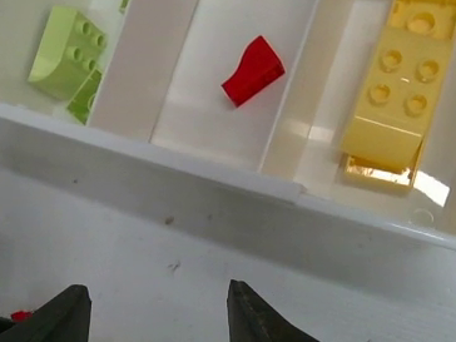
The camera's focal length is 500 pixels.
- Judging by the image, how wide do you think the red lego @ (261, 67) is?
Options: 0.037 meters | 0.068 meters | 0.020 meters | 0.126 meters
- 0.020 meters
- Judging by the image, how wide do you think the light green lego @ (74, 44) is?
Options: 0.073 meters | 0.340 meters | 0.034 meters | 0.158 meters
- 0.034 meters
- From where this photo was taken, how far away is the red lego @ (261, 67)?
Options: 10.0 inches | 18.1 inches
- 10.0 inches
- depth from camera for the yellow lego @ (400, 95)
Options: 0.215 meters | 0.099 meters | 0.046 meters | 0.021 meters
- 0.215 meters
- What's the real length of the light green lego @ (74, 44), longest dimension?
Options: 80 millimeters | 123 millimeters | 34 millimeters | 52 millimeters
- 52 millimeters
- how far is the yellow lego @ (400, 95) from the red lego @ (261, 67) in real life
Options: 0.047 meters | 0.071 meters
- 0.071 meters
